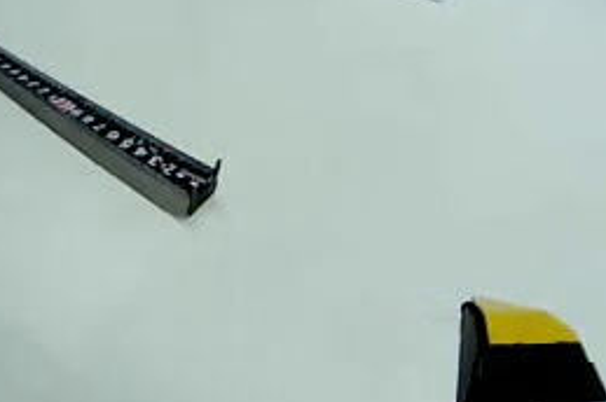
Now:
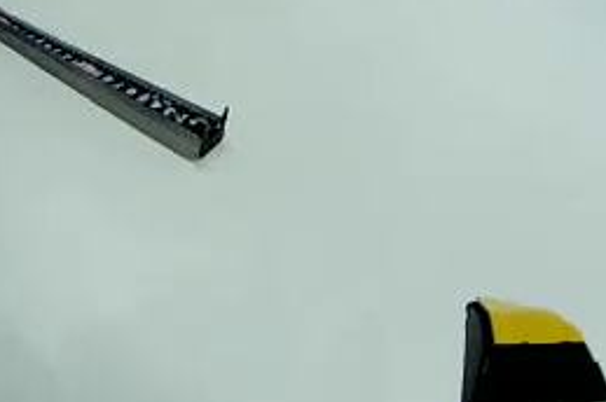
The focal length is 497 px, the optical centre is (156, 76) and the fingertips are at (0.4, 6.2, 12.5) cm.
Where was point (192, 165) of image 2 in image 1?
[181, 224]
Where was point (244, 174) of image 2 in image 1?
[237, 228]
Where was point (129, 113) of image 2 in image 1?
[112, 161]
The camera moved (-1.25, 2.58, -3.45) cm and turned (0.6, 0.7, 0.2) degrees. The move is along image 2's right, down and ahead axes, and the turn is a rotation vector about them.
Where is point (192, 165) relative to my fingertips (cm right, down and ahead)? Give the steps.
In image 1: (181, 224)
Lens distortion: small
With the camera's turn undone = (181, 224) rotated by (-0.6, -0.7, -0.2) degrees = (176, 230)
Parallax in y = 230 − 165 = 65 px
Pixels from centre = 230 − 76 = 154 px
Depth = (focal length × move down − pixels from centre × move ahead) ÷ parallax = (497 × 2.58 − 154 × (-3.45)) ÷ 65 = (1282.26 − (-531.3)) ÷ 65 = 1813.56 ÷ 65 = 27.9 cm
Right of the camera = (x − centre x) × depth ÷ focal length = (192 − 156) × 27.9 ÷ 497 = 2.0 cm
Down from the camera = (y − centre y) × depth ÷ focal length = (165 − 76) × 27.9 ÷ 497 = 5.0 cm
From the fingertips = (right, down, depth) − fingertips = (2.0, 5.0, 27.9) − (0.4, 6.2, 12.5) = (1.6, -1.2, 15.4) cm
Between the fingers? no
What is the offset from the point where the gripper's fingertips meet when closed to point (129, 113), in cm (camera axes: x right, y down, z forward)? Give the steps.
In image 1: (112, 161)
Lens distortion: small
With the camera's turn undone = (112, 161) rotated by (-0.6, -0.7, -0.2) degrees = (106, 167)
Parallax in y = 167 − 113 = 54 px
Pixels from centre = 167 − 76 = 91 px
Depth = (focal length × move down − pixels from centre × move ahead) ÷ parallax = (497 × 2.58 − 91 × (-3.45)) ÷ 54 = (1282.26 − (-313.95)) ÷ 54 = 1596.21 ÷ 54 = 29.6 cm
Right of the camera = (x − centre x) × depth ÷ focal length = (129 − 156) × 29.6 ÷ 497 = -1.6 cm
Down from the camera = (y − centre y) × depth ÷ focal length = (113 − 76) × 29.6 ÷ 497 = 2.2 cm
From the fingertips = (right, down, depth) − fingertips = (-1.6, 2.2, 29.6) − (0.4, 6.2, 12.5) = (-2.0, -4.0, 17.1) cm
Between the fingers? no
